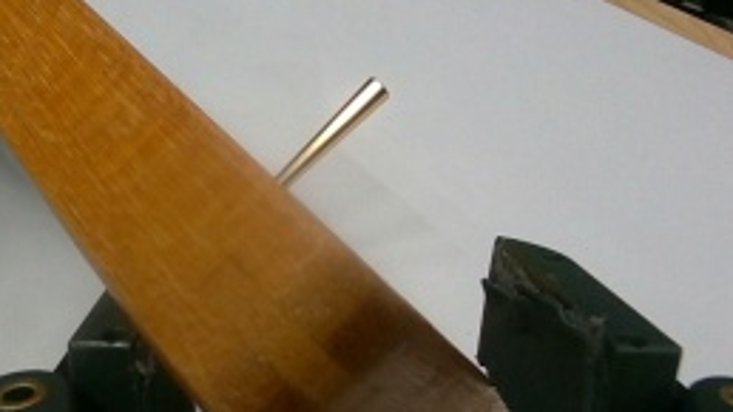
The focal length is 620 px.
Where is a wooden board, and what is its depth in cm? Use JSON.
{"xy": [313, 365], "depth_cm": 6.4}
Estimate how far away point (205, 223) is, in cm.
6.9
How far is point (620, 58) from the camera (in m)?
0.311
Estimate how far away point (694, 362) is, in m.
0.180
